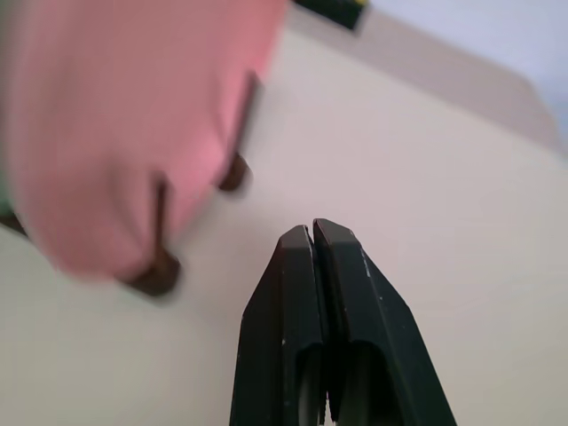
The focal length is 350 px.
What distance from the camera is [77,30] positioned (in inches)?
3.30

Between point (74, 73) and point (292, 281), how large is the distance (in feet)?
0.247

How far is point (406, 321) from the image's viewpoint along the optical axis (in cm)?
6.3

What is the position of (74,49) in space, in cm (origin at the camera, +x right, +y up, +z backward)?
(-5.0, 4.0, -8.4)

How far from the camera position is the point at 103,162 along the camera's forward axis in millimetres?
110

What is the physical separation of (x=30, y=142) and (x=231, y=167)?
0.159 meters

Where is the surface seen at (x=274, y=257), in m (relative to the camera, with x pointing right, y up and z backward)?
(-0.001, -0.010, -0.078)

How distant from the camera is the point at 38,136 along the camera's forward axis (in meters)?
0.083

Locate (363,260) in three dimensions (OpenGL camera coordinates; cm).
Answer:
(1.7, -1.0, -7.1)

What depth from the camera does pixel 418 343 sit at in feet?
0.198

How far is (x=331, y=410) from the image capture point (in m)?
0.069

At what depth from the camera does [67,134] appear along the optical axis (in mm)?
92

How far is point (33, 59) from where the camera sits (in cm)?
7.4

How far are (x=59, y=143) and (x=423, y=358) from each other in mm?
97

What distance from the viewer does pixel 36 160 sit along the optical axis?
8.4cm
